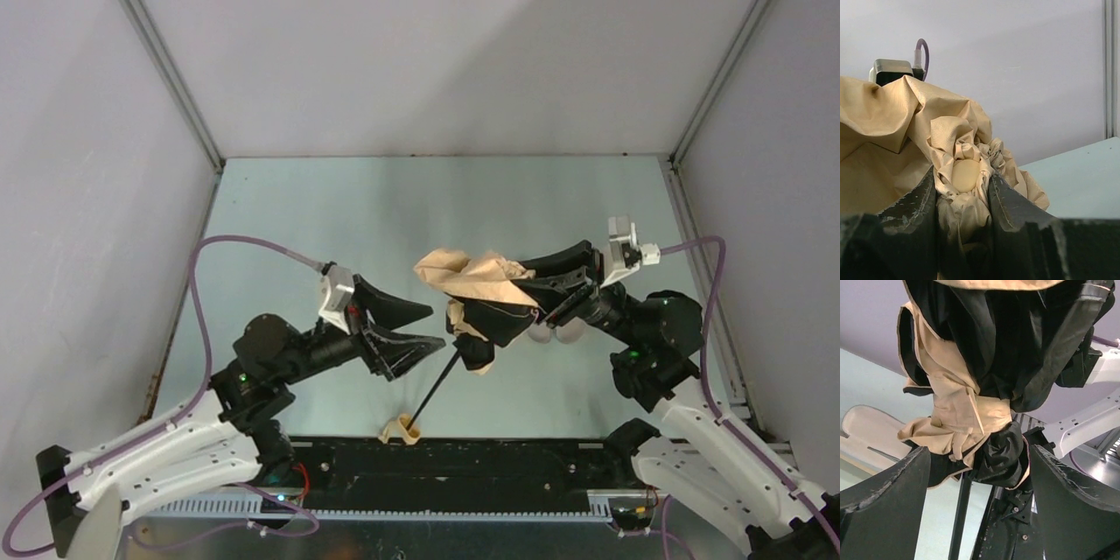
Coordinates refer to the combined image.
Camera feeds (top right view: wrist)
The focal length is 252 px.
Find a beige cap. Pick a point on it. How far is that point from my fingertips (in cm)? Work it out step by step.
Where the fingertips would meet: pixel (964, 170), depth ≈ 14.9 cm
Beige cap: pixel (965, 175), depth ≈ 11.7 cm
Ahead = object depth - fingertip depth = 11.7 - 14.9 = -3.2 cm
Right of the fingertips ≈ 0.0 cm
Down from the fingertips ≈ -0.1 cm
Distance = √(ahead² + right² + down²) = √((-3.2)² + 0.0² + (-0.1)²) = 3.2 cm
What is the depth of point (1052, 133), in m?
0.92
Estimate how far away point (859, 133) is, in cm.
14.4
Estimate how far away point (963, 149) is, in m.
0.12
